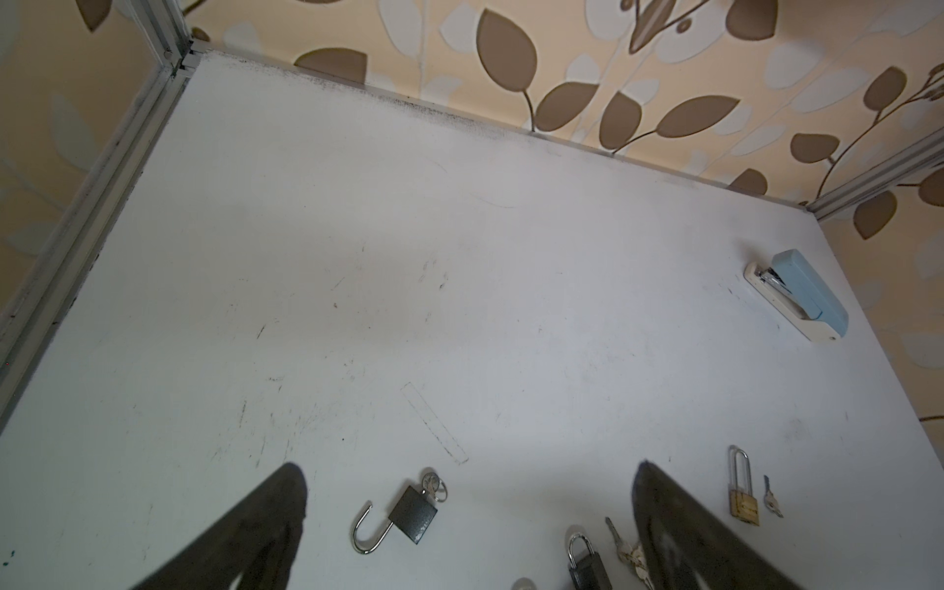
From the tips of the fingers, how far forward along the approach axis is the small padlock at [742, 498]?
About 171 millimeters
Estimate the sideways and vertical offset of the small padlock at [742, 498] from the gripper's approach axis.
Right: 310 millimeters, then down: 271 millimeters
